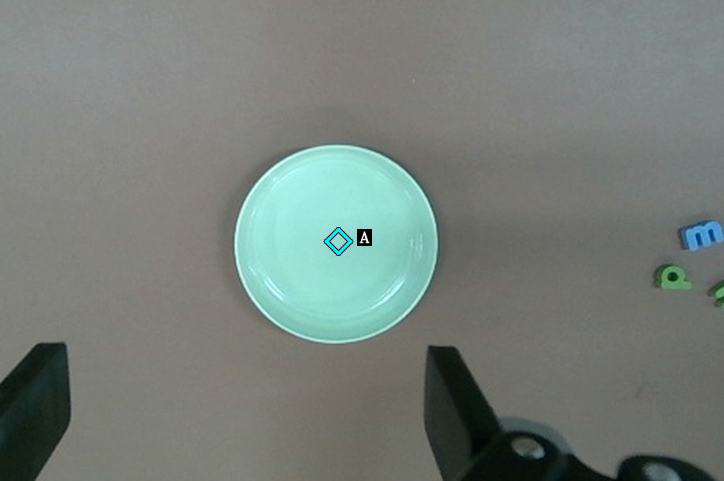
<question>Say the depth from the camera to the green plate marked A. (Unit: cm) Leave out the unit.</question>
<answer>62.0</answer>
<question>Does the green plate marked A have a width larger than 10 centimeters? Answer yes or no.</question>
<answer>yes</answer>
